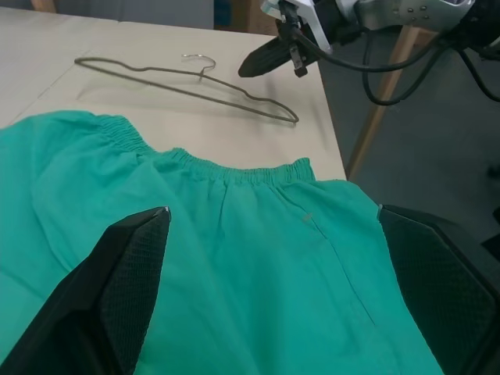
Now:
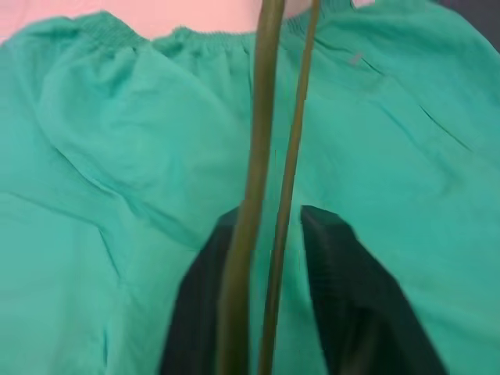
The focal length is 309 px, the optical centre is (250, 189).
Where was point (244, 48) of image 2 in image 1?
[225, 181]
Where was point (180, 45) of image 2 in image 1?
[175, 164]
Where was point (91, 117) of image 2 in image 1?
[79, 201]
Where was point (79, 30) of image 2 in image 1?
[97, 126]
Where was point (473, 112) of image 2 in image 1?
[381, 287]
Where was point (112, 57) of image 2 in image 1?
[117, 155]
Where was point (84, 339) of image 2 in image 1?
out of view
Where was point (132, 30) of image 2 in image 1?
[141, 138]
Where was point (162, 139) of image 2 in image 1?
hidden
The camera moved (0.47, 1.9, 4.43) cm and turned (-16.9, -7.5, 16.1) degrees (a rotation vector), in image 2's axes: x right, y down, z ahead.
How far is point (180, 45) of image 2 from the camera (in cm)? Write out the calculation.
In image 1: (175, 164)
Lens distortion: small
Without the rotation = (175, 164) rotated by (16.9, 7.5, -16.1) degrees = (196, 88)
Disparity in y = 88 - 45 = 43 px
Pixels from centre = 88 - 189 = -101 px
Depth = (focal length · move down - pixels from centre · move ahead) / disparity = (309 · 1.9 - (-101) · 4.43) / 43 = (587.1 - (-447.43)) / 43 = 1034.53 / 43 = 24.1 cm
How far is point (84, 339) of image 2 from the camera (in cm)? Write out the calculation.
In image 1: out of view, so can't triangulate
Depth ≈ 14.7 cm
